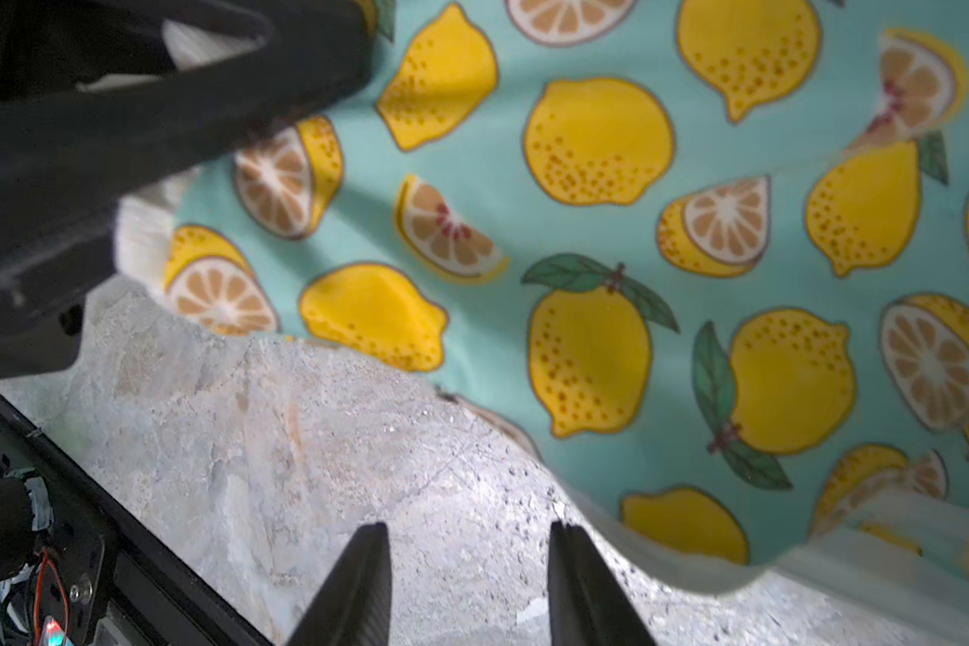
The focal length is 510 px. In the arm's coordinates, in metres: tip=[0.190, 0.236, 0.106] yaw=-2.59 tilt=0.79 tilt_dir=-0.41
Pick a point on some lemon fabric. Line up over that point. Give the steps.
Lemon fabric: pixel (735, 187)
Spot straight below the gripper: (593, 460)
Gap right in the image ≈ 0.051 m
Gap up in the image ≈ 0.062 m
Image right, in the arm's axes = (cos(yaw), sin(yaw)) = (cos(-2.59), sin(-2.59)) = (-0.852, -0.524)
Image up, in the arm's axes = (-sin(yaw), cos(yaw)) = (0.524, -0.852)
Move = gap right × image right + gap up × image up = 0.051 × (-0.852, -0.524) + 0.062 × (0.524, -0.852) = (-0.011, -0.080) m
Goal = tip + move = (0.190, 0.236) + (-0.011, -0.080) = (0.179, 0.156) m
Distance to move = √((-0.011)² + (-0.080)²) = 0.081 m
Lined up before the move (within 0.02 m)? 0.081 ≥ 0.02, so no
